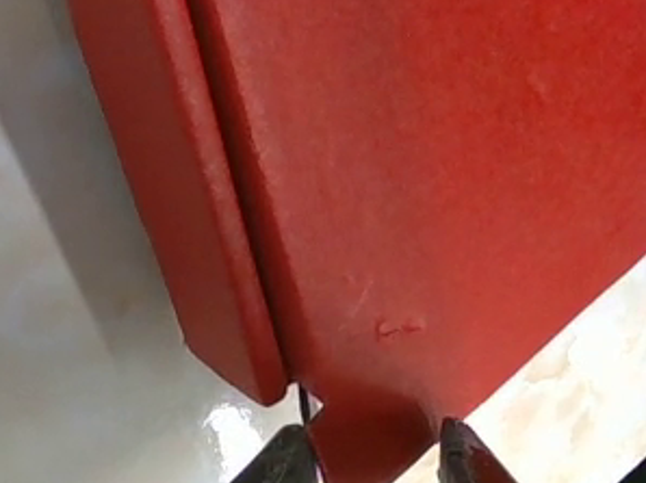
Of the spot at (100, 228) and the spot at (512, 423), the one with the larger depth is the spot at (512, 423).
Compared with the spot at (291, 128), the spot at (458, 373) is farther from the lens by 1.4 in.
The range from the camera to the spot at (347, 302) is 4.9 in.
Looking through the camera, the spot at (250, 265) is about 4.6 in away.
